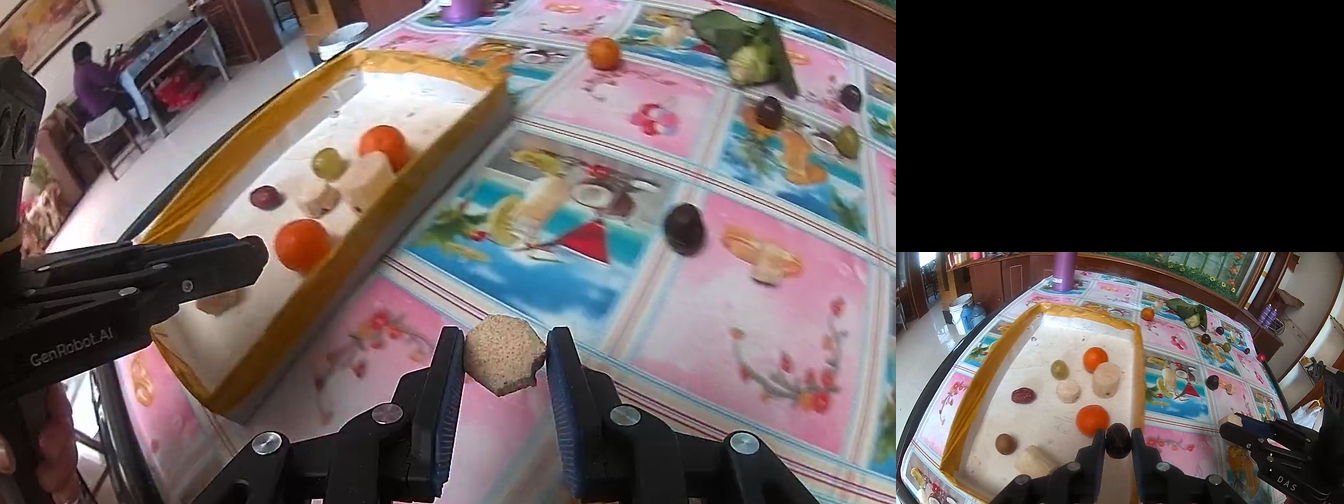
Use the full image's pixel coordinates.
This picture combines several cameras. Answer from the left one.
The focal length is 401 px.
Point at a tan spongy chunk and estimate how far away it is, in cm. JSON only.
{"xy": [504, 362], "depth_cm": 10.7}
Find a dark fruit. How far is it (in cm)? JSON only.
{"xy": [684, 226], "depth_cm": 18.9}
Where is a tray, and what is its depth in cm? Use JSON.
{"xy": [439, 184], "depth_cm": 25.0}
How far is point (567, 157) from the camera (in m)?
0.263
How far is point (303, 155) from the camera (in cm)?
31.6
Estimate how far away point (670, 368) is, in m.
0.164
